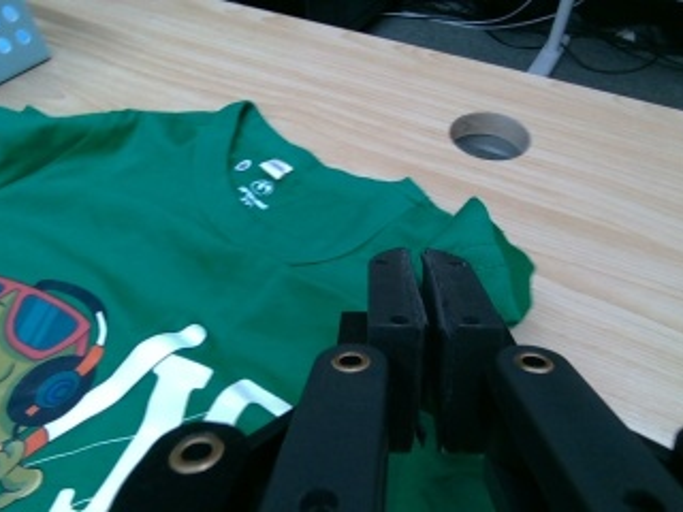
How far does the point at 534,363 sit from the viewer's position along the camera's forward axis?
0.07 m

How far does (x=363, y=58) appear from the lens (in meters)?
0.34

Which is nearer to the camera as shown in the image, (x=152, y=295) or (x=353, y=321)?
(x=353, y=321)

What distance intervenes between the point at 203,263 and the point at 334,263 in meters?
0.06

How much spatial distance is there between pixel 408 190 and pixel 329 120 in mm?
90

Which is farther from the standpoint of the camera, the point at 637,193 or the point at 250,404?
the point at 637,193

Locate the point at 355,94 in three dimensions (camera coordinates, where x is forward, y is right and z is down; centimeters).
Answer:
(31.5, 1.0, -11.0)

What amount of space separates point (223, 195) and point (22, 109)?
0.578 feet

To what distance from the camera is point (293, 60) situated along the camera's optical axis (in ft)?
1.14

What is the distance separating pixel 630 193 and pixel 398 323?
0.22 m

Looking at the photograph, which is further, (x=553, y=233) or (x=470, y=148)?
(x=470, y=148)

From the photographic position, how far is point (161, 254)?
0.736 feet

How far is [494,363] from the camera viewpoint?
7.2 cm

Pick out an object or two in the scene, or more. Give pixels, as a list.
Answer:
- shirt (474,252)

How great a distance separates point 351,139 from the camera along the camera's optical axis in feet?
0.93

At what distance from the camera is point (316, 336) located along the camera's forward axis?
0.627ft

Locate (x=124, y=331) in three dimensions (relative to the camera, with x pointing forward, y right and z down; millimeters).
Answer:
(200, -90, 32)

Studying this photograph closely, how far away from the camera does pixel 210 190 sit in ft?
0.83
